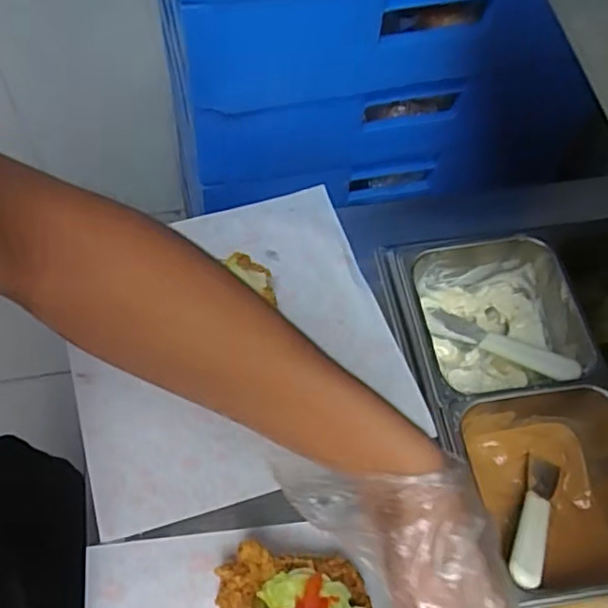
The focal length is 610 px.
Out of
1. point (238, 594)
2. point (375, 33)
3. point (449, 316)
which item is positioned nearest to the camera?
point (238, 594)

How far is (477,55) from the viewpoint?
0.658 meters

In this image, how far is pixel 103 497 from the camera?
51.2 centimetres

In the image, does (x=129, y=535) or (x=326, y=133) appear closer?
(x=129, y=535)

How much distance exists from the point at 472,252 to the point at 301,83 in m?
0.241

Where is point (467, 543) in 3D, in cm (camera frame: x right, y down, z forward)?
(7.8, 11.5, 29.6)

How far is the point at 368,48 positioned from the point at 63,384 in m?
1.084

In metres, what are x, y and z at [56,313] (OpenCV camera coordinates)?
(-0.130, 0.005, 0.315)

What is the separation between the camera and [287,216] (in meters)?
0.669

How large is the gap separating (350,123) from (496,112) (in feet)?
0.542

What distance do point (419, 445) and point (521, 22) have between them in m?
0.486

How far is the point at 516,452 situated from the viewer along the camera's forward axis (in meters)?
0.602

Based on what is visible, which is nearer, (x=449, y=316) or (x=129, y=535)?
(x=129, y=535)

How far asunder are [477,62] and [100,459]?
1.789 feet

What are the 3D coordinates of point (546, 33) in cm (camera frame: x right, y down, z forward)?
(23.5, -26.4, 63.1)

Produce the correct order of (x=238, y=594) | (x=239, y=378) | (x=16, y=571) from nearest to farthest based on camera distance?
1. (x=239, y=378)
2. (x=16, y=571)
3. (x=238, y=594)

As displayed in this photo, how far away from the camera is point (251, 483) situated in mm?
521

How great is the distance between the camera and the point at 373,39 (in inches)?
24.20

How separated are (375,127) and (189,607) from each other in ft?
1.731

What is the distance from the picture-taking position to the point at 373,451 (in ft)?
1.030

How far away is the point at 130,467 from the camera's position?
1.725ft

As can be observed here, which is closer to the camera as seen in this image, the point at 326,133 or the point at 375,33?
the point at 375,33

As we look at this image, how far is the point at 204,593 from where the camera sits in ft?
1.582
